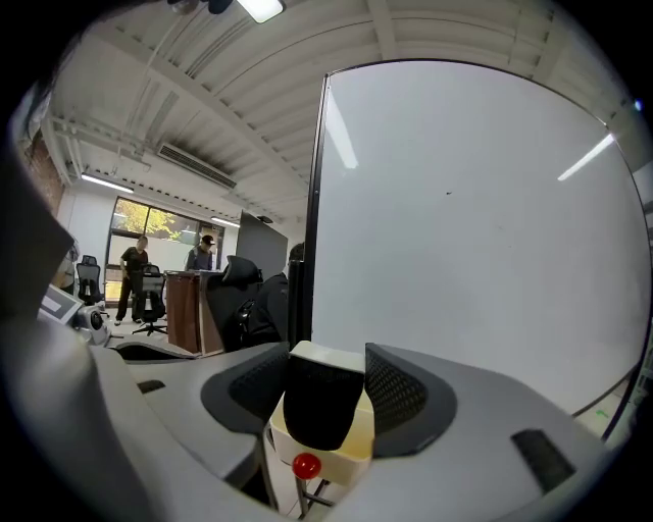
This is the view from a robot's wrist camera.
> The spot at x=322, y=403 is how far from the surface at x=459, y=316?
18.1 cm
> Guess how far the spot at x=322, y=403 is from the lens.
8.4 cm
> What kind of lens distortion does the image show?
Strong fisheye distortion with dark corners.
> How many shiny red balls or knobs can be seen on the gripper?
There is one shiny red knob.
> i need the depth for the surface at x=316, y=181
25.5 cm
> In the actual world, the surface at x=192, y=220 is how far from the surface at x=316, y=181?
636.2 cm
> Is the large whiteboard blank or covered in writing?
The whiteboard is blank apart from a tiny dark mark.
